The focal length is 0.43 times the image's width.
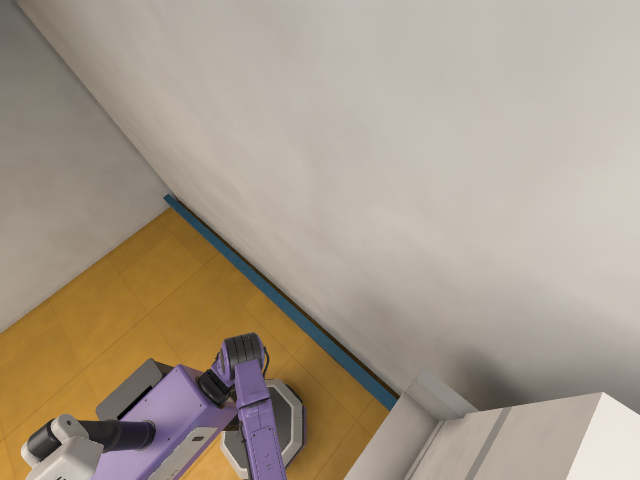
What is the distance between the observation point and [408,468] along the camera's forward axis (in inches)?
26.60

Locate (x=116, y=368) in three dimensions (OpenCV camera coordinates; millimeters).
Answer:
(-1589, 1003, 2246)

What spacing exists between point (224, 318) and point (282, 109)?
2146mm

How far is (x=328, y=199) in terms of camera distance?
0.64 meters

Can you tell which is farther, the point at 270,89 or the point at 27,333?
the point at 27,333

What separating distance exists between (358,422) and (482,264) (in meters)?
1.79

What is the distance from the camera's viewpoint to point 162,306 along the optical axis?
8.167 feet

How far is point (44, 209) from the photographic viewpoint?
7.679 feet

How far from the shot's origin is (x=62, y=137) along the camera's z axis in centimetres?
219.2

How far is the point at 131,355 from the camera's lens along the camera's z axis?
7.502ft

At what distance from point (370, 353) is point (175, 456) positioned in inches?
40.36

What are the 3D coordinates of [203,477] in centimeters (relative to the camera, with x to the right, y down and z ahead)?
(-72.4, 147.6, 178.7)

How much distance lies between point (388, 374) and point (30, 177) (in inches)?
114.54

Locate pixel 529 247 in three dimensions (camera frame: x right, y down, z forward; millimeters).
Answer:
(258, 9, 354)

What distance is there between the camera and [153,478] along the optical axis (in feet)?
2.53

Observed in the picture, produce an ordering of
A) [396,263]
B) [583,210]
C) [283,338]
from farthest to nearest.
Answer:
[283,338]
[396,263]
[583,210]

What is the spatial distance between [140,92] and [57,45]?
1228 millimetres

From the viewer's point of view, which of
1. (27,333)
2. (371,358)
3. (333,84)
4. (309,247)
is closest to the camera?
(333,84)

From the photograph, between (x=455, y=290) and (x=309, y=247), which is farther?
(x=309, y=247)

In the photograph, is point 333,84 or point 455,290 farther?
point 455,290

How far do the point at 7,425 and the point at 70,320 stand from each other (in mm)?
787

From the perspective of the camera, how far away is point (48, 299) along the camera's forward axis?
2.70 meters

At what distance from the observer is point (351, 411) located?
186.8 cm
